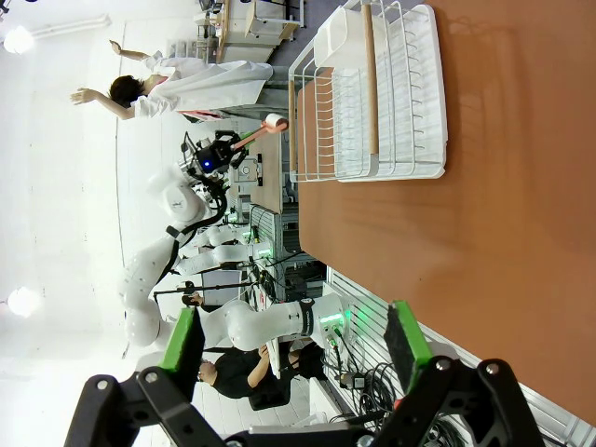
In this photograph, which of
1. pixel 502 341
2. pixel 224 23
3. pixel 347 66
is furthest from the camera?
pixel 224 23

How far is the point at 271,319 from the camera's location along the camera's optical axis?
3.446ft

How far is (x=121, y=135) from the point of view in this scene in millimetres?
3273

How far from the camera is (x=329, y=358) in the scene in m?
1.23

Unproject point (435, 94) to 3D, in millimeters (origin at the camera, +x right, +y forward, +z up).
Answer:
(233, 511, 231)

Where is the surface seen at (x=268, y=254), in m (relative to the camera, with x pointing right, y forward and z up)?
(-0.204, 2.285, -0.167)

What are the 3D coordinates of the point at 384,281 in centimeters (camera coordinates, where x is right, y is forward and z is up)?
(19.3, 74.2, -11.7)

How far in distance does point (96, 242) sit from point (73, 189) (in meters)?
0.67

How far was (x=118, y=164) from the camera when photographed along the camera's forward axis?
3.32 m

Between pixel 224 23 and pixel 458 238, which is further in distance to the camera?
pixel 224 23

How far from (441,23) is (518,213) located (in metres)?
0.35

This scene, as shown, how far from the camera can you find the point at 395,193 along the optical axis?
678 millimetres

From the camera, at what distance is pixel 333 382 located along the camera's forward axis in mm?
1237

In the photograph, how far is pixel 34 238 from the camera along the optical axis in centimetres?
308.7

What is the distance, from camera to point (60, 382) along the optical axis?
2628 millimetres

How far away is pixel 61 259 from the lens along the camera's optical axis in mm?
3237

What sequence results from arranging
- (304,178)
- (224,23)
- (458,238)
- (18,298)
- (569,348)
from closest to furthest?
(569,348) < (458,238) < (304,178) < (224,23) < (18,298)

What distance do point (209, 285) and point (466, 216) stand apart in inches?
122.53

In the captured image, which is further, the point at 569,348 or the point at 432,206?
the point at 432,206

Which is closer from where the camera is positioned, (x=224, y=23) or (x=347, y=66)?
(x=347, y=66)

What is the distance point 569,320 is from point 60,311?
4.48 m

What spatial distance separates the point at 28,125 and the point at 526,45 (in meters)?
4.38

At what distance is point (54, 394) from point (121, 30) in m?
4.03
